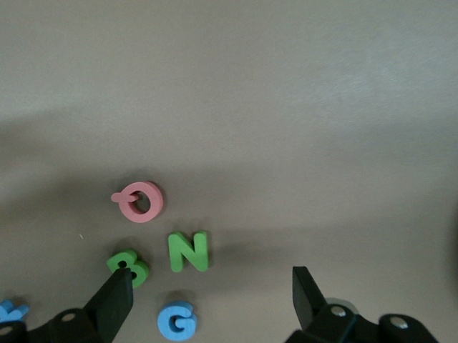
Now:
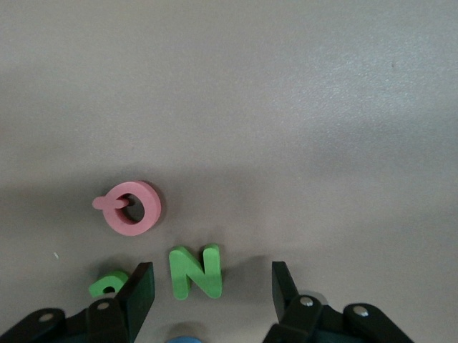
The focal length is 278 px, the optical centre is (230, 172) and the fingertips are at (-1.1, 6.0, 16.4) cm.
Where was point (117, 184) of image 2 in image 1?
[129, 183]
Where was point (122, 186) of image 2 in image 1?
[134, 185]
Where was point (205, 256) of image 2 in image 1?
[195, 239]
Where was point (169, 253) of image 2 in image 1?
[169, 236]
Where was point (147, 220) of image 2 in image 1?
[152, 211]
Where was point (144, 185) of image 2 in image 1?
[151, 185]
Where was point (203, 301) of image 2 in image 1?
[194, 273]
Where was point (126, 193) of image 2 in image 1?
[136, 190]
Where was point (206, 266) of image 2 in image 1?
[196, 247]
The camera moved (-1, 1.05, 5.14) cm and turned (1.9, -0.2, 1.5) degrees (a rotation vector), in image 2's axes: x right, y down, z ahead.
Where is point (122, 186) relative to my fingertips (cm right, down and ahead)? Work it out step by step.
Match in image 1: (134, 185)
Lens distortion: small
With the camera's turn undone = (134, 185) rotated by (-1.9, 0.2, -1.5) degrees = (135, 197)
Shift in x = 135 - 122 = 13 px
Pixels from centre = 135 - 230 = -95 px
Depth = (focal length × move right - pixels from centre × move ahead) / shift = (278 × (-1) - (-95) × 5.14) / 13 = (-278 - (-488.3)) / 13 = 210.3 / 13 = 16.2 cm
Right of the camera = (x - centre x) × depth / focal length = (122 - 230) × 16.2 / 278 = -6.3 cm
Down from the camera = (y - centre y) × depth / focal length = (186 - 172) × 16.2 / 278 = 0.8 cm
Offset = (right, down, depth) - fingertips = (-6.3, 0.8, 16.2) - (-1.1, 6.0, 16.4) = (-5.2, -5.2, -0.2) cm
Between the fingers? no
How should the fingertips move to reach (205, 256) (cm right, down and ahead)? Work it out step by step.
Match in image 1: (195, 239)
Lens distortion: small
With the camera's turn undone = (195, 239) rotated by (-1.9, 0.2, -1.5) degrees = (198, 250)
Shift in x = 198 - 205 = -7 px, too small to triangulate
Estimated depth ≈ 16.1 cm
Right of the camera = (x - centre x) × depth / focal length = (205 - 230) × 16.1 / 278 = -1.4 cm
Down from the camera = (y - centre y) × depth / focal length = (256 - 172) × 16.1 / 278 = 4.9 cm
Offset = (right, down, depth) - fingertips = (-1.4, 4.9, 16.1) - (-1.1, 6.0, 16.4) = (-0.3, -1.1, -0.3) cm
Between the fingers? maybe
